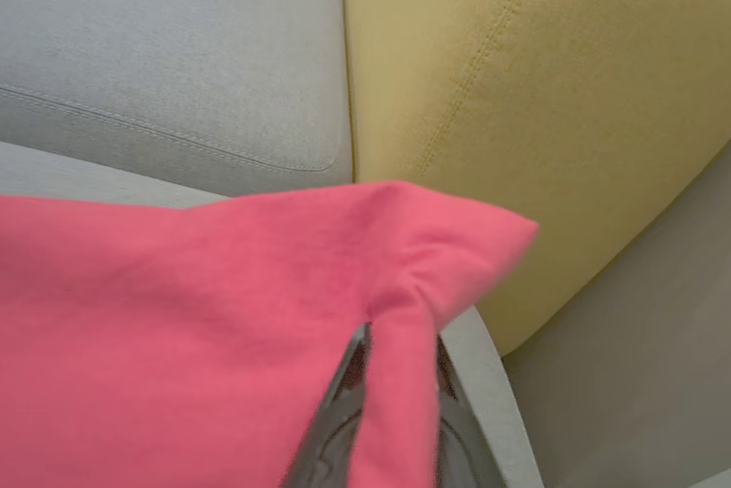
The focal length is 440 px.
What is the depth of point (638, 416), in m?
0.48
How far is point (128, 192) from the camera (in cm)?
32.0
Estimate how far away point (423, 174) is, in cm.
43.3
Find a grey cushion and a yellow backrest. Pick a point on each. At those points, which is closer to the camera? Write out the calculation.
Grey cushion: pixel (140, 56), depth: about 44.8 cm
Yellow backrest: pixel (562, 61), depth: about 34.9 cm
Compare the depths: 34.9 < 44.8
Answer: yellow backrest
